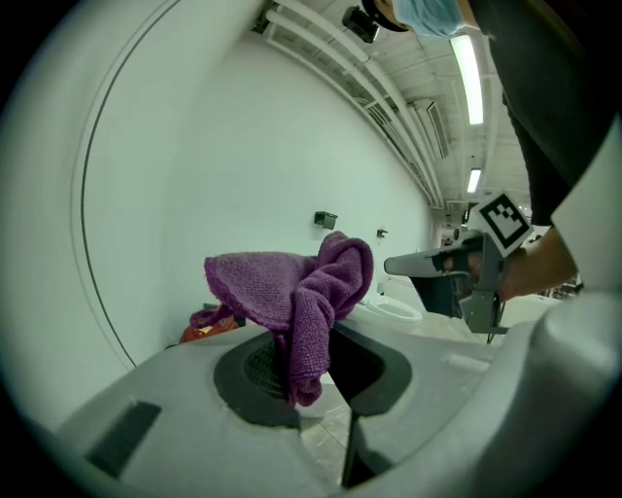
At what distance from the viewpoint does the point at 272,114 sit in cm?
83.0

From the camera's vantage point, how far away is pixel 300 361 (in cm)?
6.8

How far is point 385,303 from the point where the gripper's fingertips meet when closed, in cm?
127.5

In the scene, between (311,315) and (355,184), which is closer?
(311,315)

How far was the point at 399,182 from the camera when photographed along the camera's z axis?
225.1cm

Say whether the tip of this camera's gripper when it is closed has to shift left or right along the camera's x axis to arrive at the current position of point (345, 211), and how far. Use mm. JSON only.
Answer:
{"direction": "right", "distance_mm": 339}

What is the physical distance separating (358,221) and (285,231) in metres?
0.926

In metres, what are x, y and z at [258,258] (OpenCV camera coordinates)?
(-0.035, 0.008, 0.092)

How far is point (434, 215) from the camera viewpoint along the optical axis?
438.7 cm

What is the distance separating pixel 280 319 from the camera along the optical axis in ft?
0.262

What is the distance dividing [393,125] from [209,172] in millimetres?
2320

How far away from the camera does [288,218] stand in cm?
107.6

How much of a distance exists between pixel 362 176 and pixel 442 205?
4381 mm

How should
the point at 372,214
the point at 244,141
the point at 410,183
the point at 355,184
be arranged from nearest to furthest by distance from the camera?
the point at 244,141, the point at 355,184, the point at 372,214, the point at 410,183

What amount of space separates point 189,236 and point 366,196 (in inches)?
69.67

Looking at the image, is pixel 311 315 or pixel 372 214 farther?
pixel 372 214

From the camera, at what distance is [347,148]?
4.416ft

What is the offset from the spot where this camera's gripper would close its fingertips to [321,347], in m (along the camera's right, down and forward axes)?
(-0.003, 0.003, -0.037)

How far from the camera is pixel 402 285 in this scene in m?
1.790

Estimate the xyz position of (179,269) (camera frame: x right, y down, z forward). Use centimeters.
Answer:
(-76.5, 13.5, 67.4)

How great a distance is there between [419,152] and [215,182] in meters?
2.907

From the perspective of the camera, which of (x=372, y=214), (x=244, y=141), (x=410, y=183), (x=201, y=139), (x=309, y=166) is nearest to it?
(x=201, y=139)

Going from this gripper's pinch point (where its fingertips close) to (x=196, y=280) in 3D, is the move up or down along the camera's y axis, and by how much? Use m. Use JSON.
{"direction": "down", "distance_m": 0.153}

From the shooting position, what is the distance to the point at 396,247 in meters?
2.492

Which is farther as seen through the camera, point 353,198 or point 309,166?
point 353,198

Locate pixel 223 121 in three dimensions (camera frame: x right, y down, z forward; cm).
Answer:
(-54.4, -77.2, 65.4)

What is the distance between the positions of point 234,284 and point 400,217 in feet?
9.750
